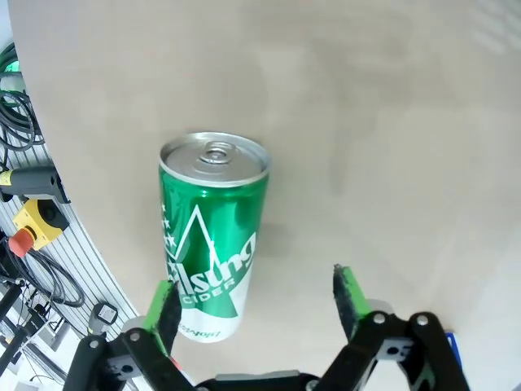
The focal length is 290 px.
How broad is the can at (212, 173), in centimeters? 4.5 centimeters
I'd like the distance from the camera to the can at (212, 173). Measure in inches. 4.6 inches
